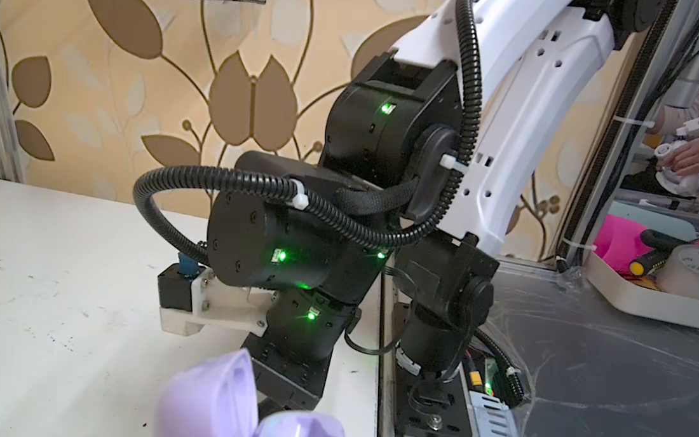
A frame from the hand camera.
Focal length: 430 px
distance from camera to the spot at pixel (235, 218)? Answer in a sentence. Relative to the camera, the spot at pixel (235, 218) sits at a depth of 231 millimetres.
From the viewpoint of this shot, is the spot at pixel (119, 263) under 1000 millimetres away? yes
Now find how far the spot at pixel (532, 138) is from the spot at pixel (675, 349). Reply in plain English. Straight-line distance, the spot at pixel (675, 349) to the spot at pixel (532, 138): 401 millimetres.
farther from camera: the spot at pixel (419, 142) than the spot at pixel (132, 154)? no
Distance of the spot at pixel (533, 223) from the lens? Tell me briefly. The depth of the spot at pixel (533, 223) is 747 millimetres.
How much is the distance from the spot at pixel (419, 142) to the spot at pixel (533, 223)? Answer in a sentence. A straight line from the spot at pixel (419, 142) to the spot at pixel (533, 223) would be 554 millimetres long.
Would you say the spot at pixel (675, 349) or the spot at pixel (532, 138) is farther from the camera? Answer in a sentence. In this photo, of the spot at pixel (675, 349) and the spot at pixel (532, 138), the more distant one is the spot at pixel (675, 349).
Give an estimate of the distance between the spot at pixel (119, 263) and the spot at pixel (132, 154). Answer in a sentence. The estimated distance from the spot at pixel (132, 154) to the spot at pixel (119, 263) is 281 millimetres.
